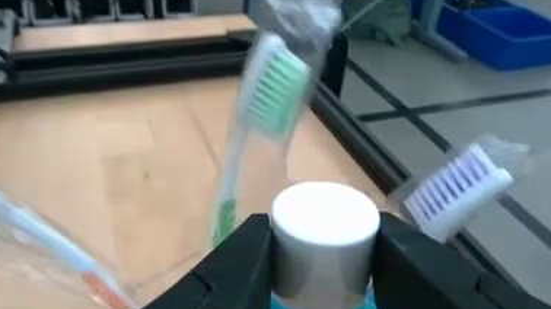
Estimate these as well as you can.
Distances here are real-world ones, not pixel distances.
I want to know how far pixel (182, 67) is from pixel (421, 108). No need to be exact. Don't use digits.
One hundred ninety-three centimetres
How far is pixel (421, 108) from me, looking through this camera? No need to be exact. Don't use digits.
Two hundred twenty-five centimetres
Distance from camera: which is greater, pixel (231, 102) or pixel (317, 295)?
Pixel (231, 102)
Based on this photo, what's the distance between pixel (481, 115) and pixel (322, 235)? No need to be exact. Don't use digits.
Two hundred thirty-eight centimetres
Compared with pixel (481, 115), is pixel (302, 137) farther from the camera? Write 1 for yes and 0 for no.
0
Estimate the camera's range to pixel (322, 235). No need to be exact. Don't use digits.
Nine centimetres
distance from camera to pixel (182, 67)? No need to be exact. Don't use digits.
Fifty centimetres
